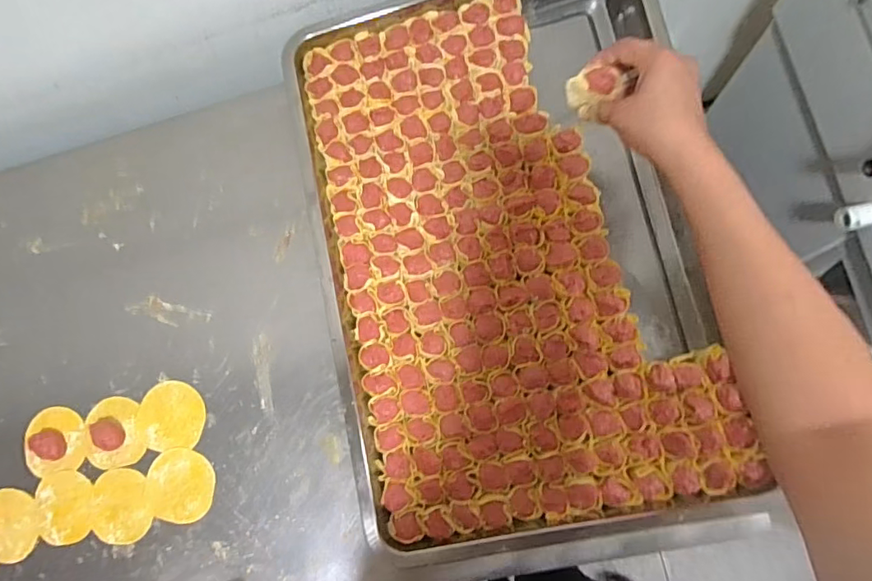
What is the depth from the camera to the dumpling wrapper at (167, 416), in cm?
59.7
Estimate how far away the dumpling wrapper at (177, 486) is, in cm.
58.4
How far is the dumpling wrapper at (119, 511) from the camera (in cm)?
59.3
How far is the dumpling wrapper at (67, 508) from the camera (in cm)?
60.5
